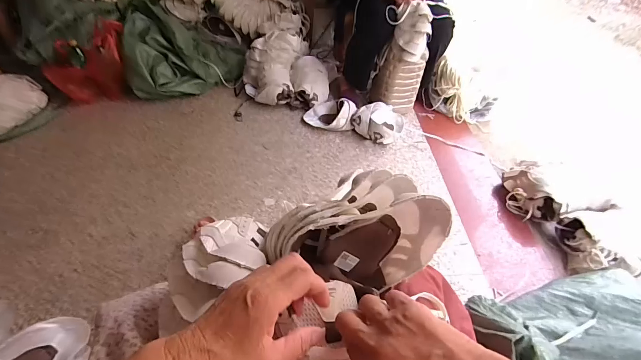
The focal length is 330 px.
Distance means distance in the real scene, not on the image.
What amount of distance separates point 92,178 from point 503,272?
4.398ft

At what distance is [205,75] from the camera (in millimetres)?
1523

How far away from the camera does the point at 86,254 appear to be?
0.922 meters

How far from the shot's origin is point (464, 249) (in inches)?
39.76

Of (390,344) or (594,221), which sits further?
(594,221)

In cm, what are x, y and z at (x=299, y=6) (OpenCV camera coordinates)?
(-11.9, -97.5, 185.2)

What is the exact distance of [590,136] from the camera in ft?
5.341

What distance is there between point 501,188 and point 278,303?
117.0cm

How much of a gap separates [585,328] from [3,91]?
6.515ft

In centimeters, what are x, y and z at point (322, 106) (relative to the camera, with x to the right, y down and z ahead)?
(0.9, -32.3, 146.2)

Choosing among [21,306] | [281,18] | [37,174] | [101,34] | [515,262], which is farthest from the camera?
[281,18]

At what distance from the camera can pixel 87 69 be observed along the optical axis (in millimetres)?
1400

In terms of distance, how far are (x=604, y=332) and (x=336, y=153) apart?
0.932 meters

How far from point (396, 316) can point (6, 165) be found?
4.680 feet

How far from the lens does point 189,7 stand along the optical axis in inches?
64.99

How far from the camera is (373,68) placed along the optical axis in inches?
56.34

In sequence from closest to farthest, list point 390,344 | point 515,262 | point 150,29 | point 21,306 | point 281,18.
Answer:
point 390,344 → point 21,306 → point 515,262 → point 150,29 → point 281,18

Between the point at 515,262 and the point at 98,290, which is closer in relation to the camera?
the point at 98,290

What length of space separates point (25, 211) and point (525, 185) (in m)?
1.595

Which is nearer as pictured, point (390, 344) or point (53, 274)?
point (390, 344)

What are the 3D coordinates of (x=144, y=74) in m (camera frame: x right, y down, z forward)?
(-0.754, -0.450, 1.414)

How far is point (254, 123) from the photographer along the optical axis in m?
1.416

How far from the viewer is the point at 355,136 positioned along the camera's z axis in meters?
1.369
